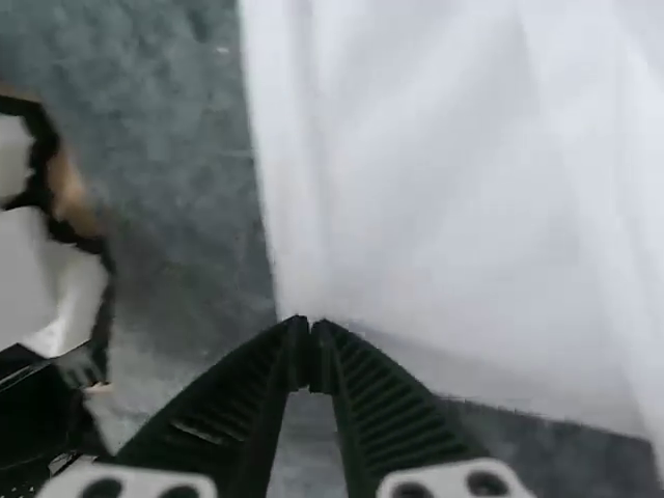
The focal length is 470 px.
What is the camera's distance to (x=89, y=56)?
14.5 centimetres

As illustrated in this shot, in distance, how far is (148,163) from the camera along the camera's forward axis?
0.500ft

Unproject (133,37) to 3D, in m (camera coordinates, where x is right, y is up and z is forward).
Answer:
(-0.055, 0.059, 0.135)

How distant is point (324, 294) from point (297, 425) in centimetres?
6.2

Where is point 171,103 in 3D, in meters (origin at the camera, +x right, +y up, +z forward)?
(-0.046, 0.042, 0.139)

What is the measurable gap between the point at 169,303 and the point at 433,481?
127mm

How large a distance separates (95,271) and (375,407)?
133mm

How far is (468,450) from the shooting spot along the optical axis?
84 mm

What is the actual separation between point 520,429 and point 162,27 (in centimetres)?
14.6

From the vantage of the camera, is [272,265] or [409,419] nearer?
[409,419]

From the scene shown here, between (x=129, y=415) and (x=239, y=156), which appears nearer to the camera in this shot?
(x=239, y=156)

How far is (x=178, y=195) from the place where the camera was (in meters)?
0.15

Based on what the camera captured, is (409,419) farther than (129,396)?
No

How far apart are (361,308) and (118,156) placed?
9.6 cm

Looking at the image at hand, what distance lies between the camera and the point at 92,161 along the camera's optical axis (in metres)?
0.16

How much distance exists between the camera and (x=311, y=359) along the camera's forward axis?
0.415 feet

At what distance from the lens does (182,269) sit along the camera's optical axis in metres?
0.17

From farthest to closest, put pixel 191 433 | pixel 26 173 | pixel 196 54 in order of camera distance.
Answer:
pixel 26 173
pixel 196 54
pixel 191 433

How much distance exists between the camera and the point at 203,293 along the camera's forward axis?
0.542 feet

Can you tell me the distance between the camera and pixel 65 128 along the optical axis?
16.3 cm

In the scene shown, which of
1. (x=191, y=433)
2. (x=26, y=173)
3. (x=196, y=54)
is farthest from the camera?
(x=26, y=173)

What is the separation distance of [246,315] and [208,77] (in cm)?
7.7

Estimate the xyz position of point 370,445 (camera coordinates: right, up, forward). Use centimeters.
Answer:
(0.8, -3.7, 8.7)
